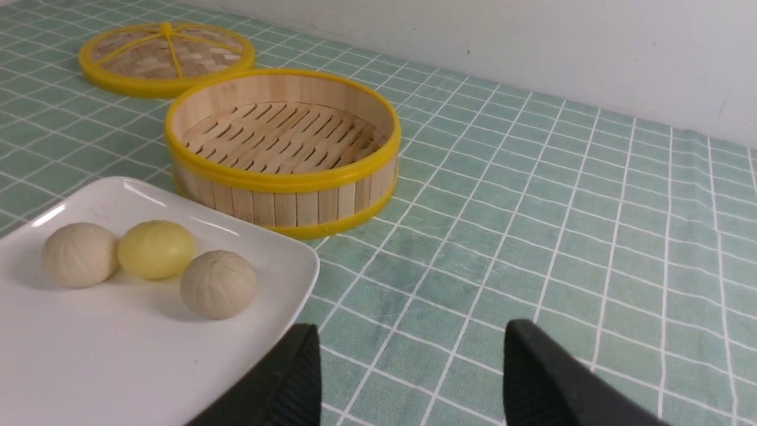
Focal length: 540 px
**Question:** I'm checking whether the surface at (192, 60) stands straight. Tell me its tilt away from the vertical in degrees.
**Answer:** 76

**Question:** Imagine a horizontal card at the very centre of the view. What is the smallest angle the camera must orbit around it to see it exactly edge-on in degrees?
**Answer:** 37

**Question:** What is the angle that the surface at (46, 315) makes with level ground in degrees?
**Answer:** 2

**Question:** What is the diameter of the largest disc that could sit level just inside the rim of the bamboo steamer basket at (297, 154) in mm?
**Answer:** 211

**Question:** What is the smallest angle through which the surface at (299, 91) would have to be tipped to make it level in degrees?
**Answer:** 88

